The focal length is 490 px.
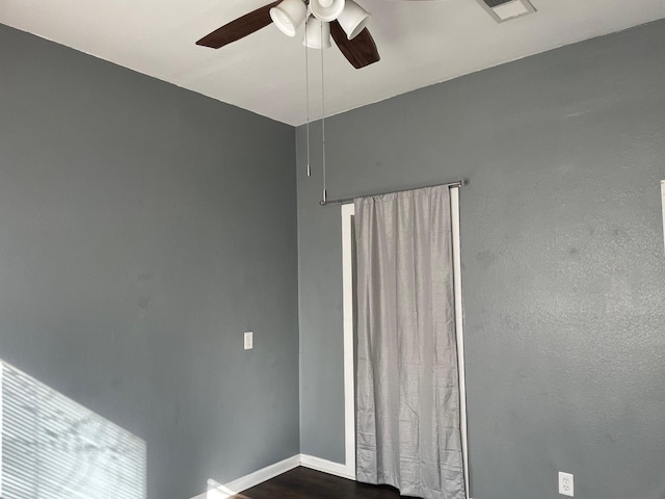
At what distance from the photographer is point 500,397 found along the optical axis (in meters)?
2.82

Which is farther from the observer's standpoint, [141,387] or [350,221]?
[350,221]

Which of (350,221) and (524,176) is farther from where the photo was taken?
(350,221)

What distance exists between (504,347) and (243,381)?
173 cm

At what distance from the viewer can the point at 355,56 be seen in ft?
7.06

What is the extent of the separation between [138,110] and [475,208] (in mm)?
2099

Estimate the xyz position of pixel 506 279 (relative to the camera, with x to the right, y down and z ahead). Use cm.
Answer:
(101, 17, 284)

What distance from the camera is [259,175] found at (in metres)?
3.61

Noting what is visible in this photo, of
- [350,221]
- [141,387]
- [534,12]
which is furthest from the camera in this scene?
[350,221]

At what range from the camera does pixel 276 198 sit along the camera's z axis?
3732 mm

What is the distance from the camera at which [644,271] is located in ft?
7.96

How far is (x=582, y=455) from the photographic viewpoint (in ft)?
8.36

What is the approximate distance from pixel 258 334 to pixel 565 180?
222 cm

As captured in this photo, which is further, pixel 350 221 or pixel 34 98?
pixel 350 221

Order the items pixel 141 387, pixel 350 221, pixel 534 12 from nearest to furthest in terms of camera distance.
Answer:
pixel 534 12, pixel 141 387, pixel 350 221

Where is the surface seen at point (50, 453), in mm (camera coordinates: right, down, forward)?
(-1370, 991, 2371)

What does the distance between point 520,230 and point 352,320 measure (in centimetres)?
133

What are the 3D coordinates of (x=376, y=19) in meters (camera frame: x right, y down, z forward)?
(0.22, -1.13, 2.39)

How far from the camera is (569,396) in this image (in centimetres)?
260

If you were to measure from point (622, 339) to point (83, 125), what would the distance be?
3034 millimetres

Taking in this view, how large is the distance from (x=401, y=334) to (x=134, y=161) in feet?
6.41

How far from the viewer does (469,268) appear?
2.98 metres

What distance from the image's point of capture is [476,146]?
3.00 m
